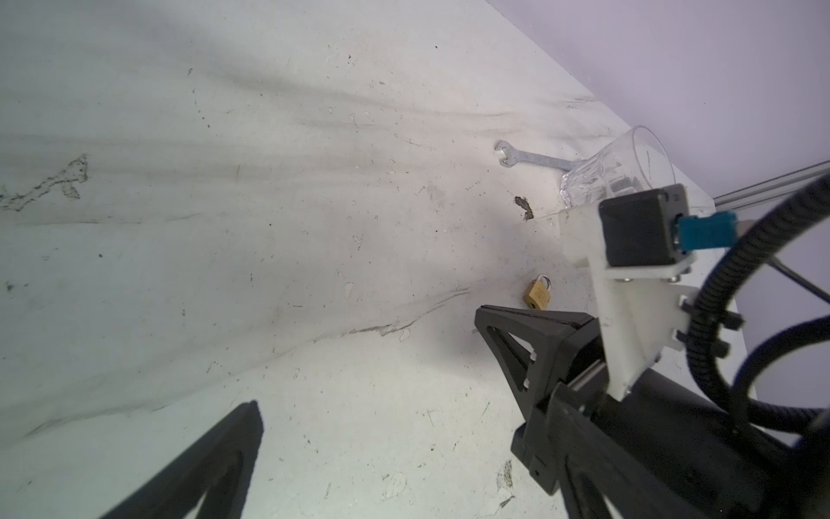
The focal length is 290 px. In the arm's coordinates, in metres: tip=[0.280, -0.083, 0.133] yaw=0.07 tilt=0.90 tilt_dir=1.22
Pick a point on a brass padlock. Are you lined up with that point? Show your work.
Brass padlock: pixel (537, 298)
Spot straight below the gripper: (323, 394)
Error right in the image ≈ 0.204 m
Error up in the image ≈ 0.074 m
Image right, in the arm's axes = (cos(yaw), sin(yaw)) = (cos(0.07), sin(0.07)) = (0.998, 0.070)
Image up, in the arm's axes = (-sin(yaw), cos(yaw)) = (-0.070, 0.998)
Move = error right · image right + error up · image up = 0.204 · (0.998, 0.070) + 0.074 · (-0.070, 0.998) = (0.198, 0.088) m
Goal = tip + move = (0.280, -0.083) + (0.198, 0.088) = (0.478, 0.005) m
Length of the move = √(0.198² + 0.088²) = 0.217 m
Lined up (within 0.02 m)? 0.217 ≥ 0.02, so no
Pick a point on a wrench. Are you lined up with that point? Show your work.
Wrench: pixel (511, 155)
Spot straight below the gripper: (323, 394)
Error right in the image ≈ 0.192 m
Error up in the image ≈ 0.228 m
Image right, in the arm's axes = (cos(yaw), sin(yaw)) = (cos(0.07), sin(0.07)) = (0.998, 0.070)
Image up, in the arm's axes = (-sin(yaw), cos(yaw)) = (-0.070, 0.998)
Move = error right · image right + error up · image up = 0.192 · (0.998, 0.070) + 0.228 · (-0.070, 0.998) = (0.176, 0.241) m
Goal = tip + move = (0.280, -0.083) + (0.176, 0.241) = (0.456, 0.158) m
Length of the move = √(0.176² + 0.241²) = 0.298 m
Lined up (within 0.02 m)? 0.298 ≥ 0.02, so no
